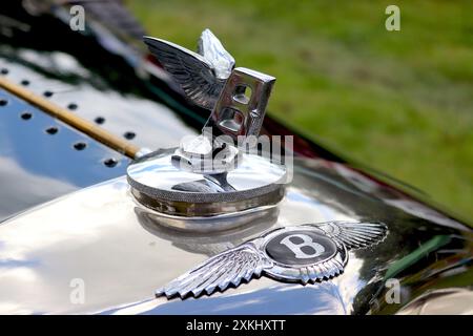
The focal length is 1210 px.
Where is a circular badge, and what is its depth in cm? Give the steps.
Pixel: (301, 248)
Endpoints: (266, 248), (336, 248)
Size in pixels = 336 - 266 = 70 px
Real size: about 4.2 cm
Distance from the camera = focal length * real size / size in pixels = 1210 * 4.2 / 70 = 72.6 cm
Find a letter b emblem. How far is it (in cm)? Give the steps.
Pixel: (303, 246)
Endpoints: (282, 239), (323, 252)
Size in pixels = sqrt((323 - 282)^2 + (252 - 239)^2) = 43 px
Real size: about 2.5 cm
Distance from the camera = focal length * real size / size in pixels = 1210 * 2.5 / 43 = 70.3 cm
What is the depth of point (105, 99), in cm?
92.3
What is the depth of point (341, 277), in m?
0.71
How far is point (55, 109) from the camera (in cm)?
87.9
